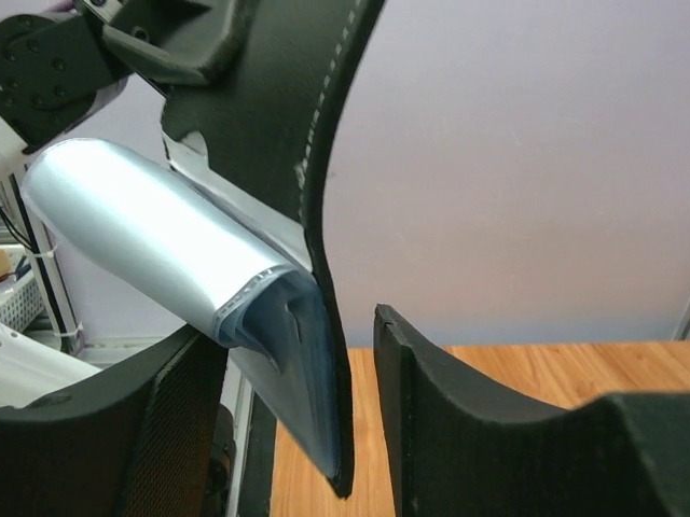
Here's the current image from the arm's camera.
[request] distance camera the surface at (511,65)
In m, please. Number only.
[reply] 0.586
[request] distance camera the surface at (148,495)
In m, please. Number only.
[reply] 0.078
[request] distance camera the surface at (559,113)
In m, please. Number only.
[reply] 0.619
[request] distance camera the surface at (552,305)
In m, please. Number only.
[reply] 0.758
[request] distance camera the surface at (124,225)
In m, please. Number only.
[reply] 0.112
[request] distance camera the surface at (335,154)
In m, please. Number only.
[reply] 0.620
